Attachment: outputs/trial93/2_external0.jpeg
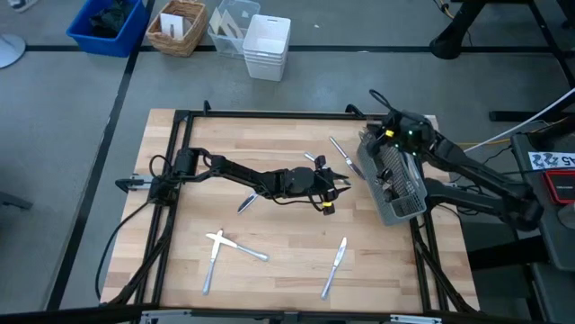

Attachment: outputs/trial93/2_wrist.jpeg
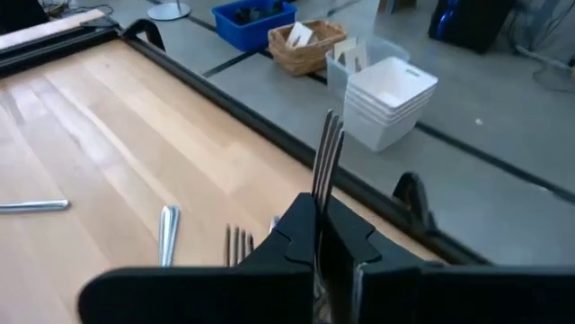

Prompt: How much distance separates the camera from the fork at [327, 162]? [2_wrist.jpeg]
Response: about 3.8 inches

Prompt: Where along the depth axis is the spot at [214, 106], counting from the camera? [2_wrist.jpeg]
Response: about 18.8 inches

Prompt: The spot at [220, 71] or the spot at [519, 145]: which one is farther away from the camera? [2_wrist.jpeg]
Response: the spot at [220, 71]

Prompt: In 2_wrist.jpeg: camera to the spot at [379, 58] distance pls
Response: about 72.9 inches

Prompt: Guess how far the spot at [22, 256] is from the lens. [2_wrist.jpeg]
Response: about 12.1 inches

